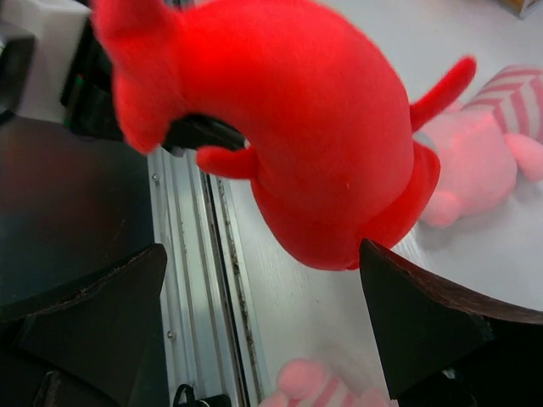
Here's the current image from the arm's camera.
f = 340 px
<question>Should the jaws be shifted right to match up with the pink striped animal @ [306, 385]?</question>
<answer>yes</answer>
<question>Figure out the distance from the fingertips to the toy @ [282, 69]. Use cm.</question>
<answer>7.8 cm</answer>
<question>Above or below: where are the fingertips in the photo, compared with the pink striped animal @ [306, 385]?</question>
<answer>above</answer>
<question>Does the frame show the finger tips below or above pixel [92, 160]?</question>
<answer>below</answer>
